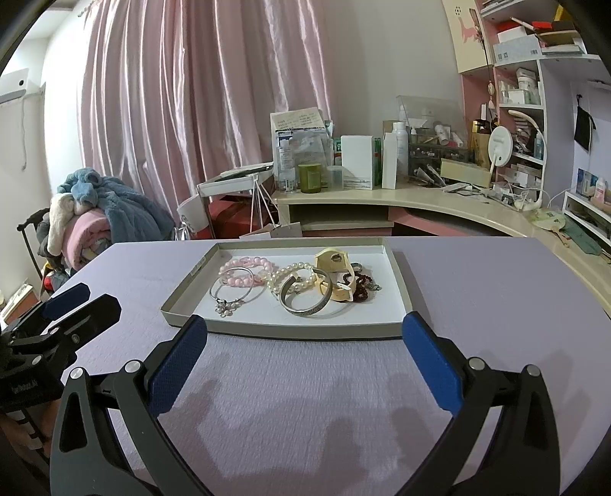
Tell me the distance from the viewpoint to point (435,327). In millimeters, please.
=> approximately 225 mm
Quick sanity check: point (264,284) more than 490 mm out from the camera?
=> nope
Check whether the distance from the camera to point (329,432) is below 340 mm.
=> yep
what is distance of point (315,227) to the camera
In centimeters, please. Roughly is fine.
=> approximately 77 cm
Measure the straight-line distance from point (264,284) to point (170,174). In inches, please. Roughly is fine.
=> approximately 41 in
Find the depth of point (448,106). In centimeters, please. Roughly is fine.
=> approximately 83 cm
